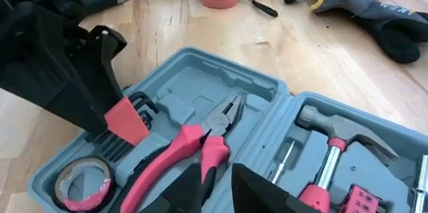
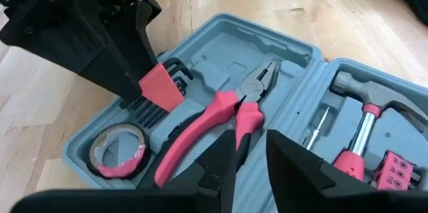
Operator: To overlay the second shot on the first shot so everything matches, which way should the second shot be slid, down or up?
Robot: down
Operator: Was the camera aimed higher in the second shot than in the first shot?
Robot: no
